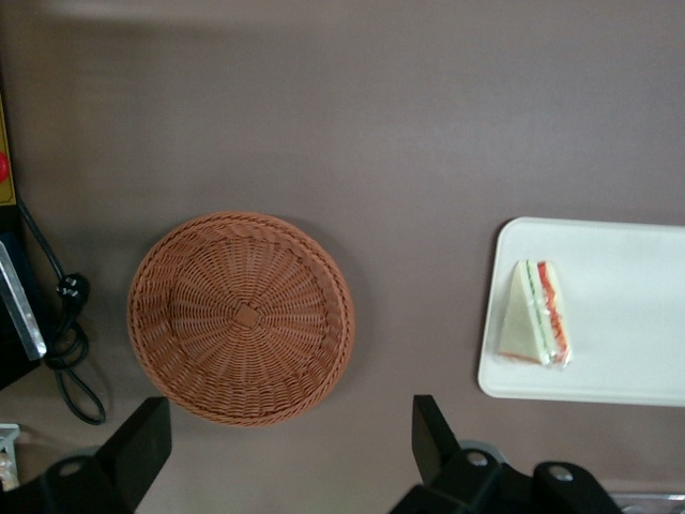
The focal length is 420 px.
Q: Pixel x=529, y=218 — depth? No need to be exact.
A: 56 cm
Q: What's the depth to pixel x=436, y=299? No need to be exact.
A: 59 cm
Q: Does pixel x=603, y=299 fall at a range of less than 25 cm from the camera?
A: no
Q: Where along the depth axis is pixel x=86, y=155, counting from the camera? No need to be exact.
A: 54 cm
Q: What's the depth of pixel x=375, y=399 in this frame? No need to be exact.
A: 62 cm
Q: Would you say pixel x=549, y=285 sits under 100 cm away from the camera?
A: yes
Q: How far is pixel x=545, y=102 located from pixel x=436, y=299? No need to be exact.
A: 29 cm
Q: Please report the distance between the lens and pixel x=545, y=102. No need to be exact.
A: 53 cm
